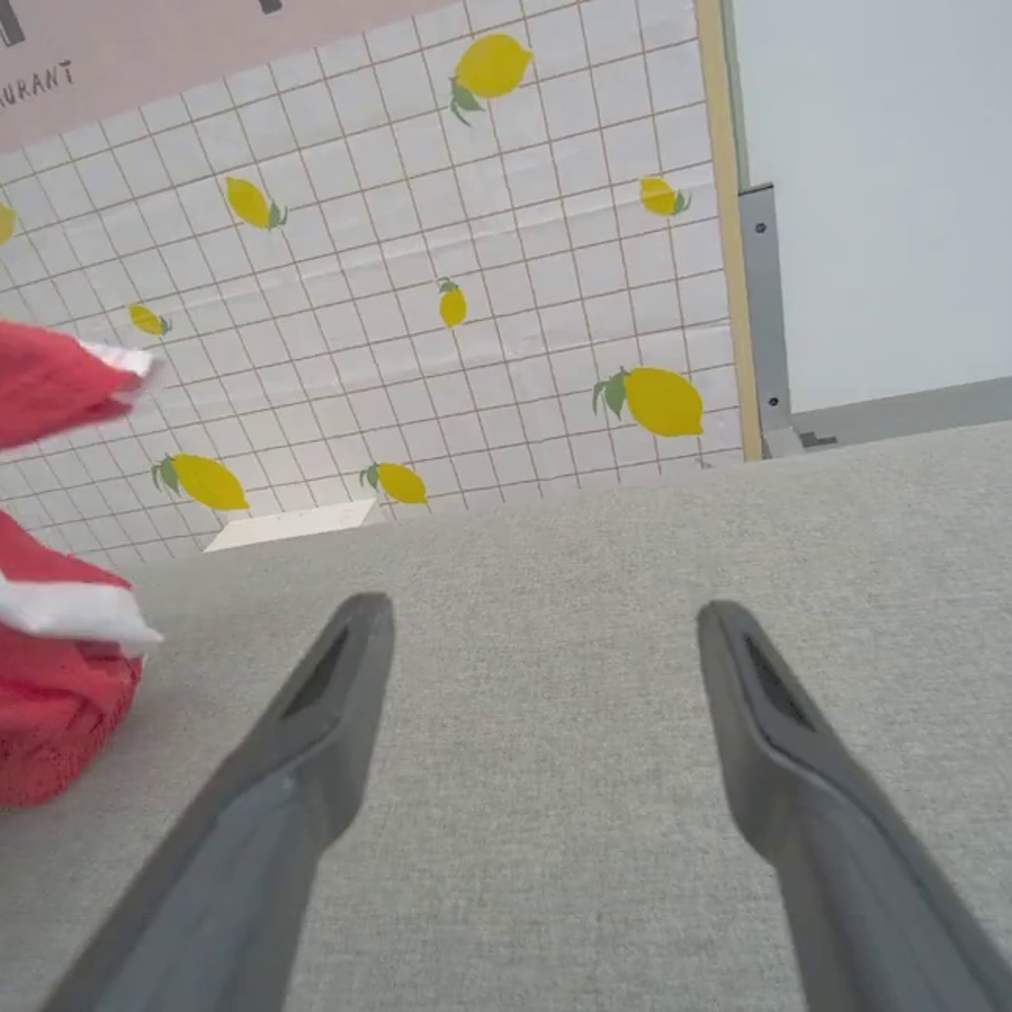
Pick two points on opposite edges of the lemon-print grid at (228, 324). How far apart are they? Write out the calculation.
Actual size ≈ 46.9 cm
Edge pixels: (190, 91), (260, 511)
Apparent size = √((260 − 190)² + (511 − 91)²) = 426 px
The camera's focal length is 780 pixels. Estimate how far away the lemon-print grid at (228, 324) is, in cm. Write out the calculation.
Depth = focal length × actual size / apparent size = 780 × 46.9 / 426 = 85.9 cm
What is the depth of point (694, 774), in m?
0.216
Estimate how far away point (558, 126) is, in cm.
71.7
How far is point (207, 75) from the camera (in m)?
0.732
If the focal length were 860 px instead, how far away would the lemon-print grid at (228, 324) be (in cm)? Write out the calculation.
Depth = focal length × actual size / apparent size = 860 × 46.9 / 426 = 94.7 cm
